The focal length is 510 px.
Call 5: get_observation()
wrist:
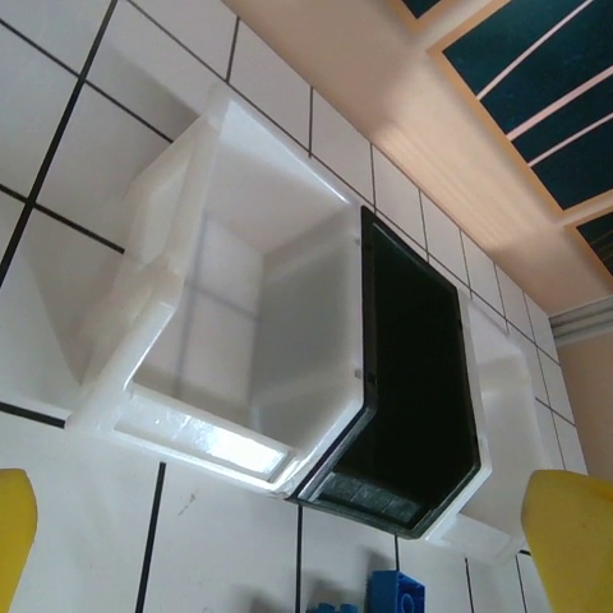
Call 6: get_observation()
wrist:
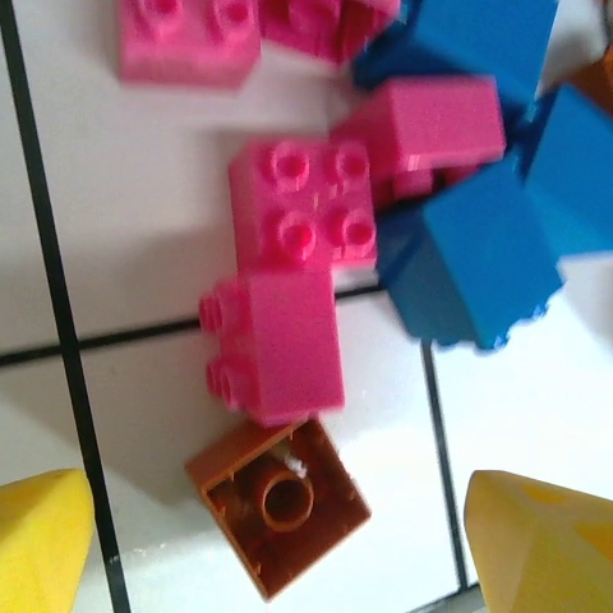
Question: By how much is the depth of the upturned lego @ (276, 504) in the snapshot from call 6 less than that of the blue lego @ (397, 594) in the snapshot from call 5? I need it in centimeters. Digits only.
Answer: 18.9

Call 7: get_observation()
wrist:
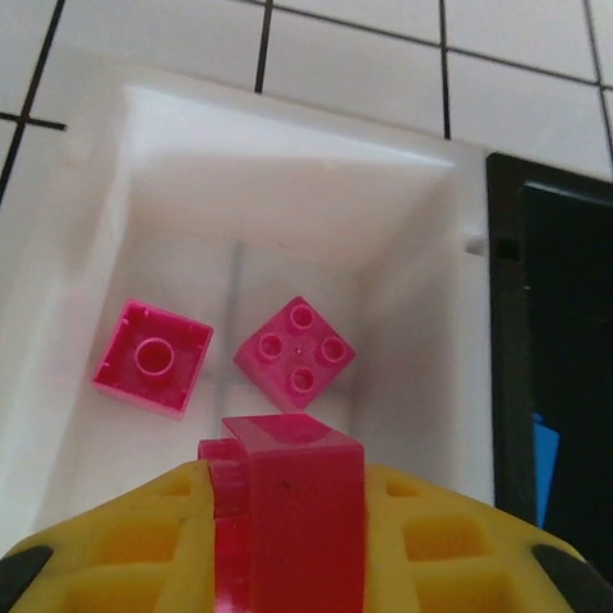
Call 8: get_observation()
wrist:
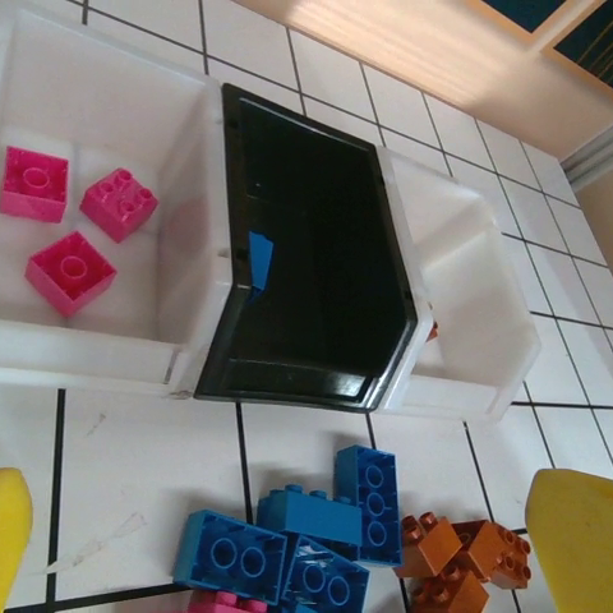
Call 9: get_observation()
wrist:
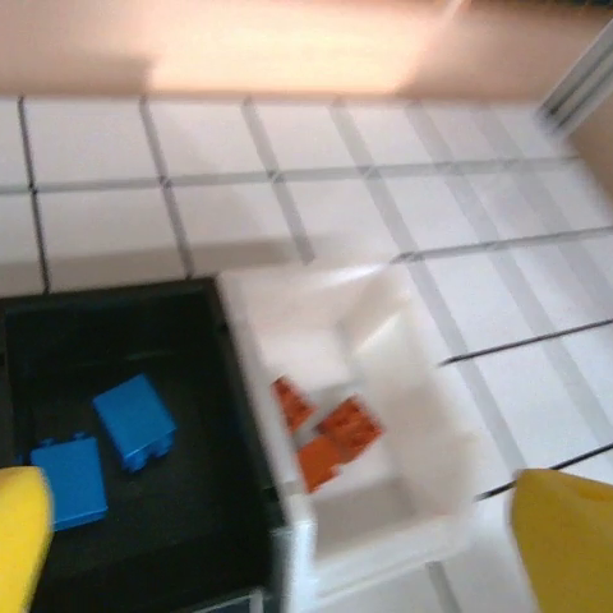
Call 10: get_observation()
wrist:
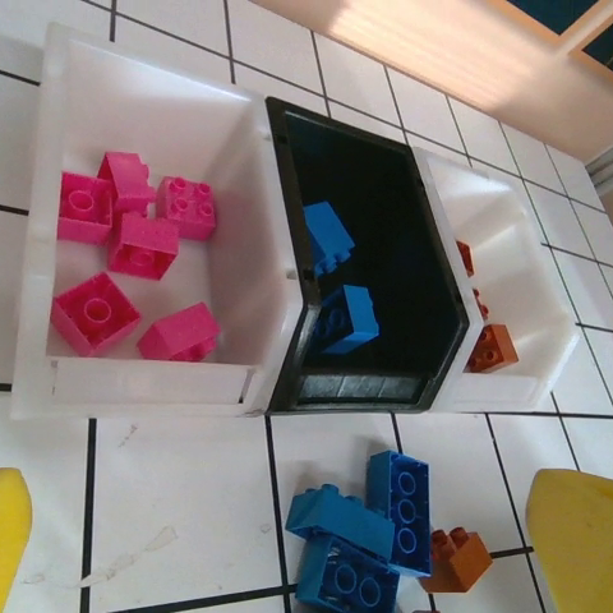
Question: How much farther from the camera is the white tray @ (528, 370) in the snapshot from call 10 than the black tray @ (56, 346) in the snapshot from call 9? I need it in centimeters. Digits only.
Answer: 10.2

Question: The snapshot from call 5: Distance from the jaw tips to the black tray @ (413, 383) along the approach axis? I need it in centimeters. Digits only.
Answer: 24.3

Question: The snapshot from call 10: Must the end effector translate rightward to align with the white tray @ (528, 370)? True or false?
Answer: true

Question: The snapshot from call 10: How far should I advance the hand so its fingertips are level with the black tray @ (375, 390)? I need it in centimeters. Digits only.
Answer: 17.7

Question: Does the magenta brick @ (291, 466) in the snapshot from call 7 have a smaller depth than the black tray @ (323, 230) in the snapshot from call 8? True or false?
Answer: true

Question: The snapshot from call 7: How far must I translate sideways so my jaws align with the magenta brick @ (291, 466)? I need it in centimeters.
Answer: right 0.2

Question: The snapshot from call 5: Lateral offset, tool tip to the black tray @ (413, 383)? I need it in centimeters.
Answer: right 10.3

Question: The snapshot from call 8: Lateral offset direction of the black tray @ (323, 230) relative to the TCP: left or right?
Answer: right

